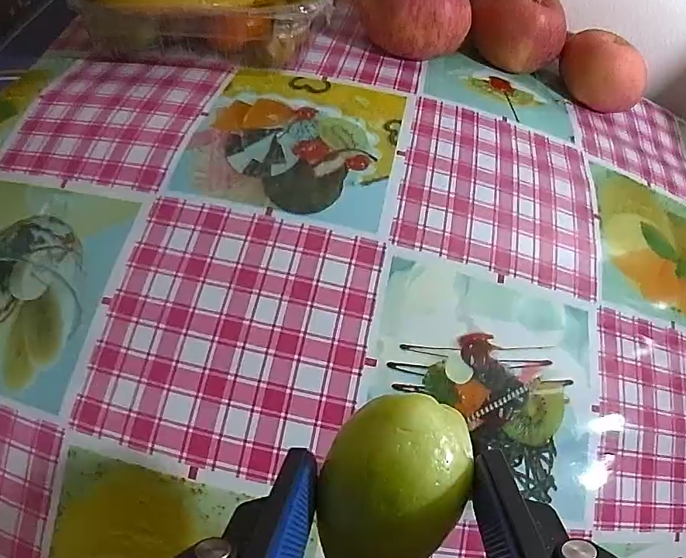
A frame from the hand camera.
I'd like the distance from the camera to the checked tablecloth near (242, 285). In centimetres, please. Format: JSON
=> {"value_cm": 22.0}
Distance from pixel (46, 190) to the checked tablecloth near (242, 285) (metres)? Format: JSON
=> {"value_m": 0.138}
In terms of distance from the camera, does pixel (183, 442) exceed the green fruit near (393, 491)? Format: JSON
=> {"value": true}
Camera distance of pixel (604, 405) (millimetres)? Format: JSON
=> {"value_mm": 212}
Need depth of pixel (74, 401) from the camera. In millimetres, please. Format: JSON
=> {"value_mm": 183}
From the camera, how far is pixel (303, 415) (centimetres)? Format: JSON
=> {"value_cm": 19.5}
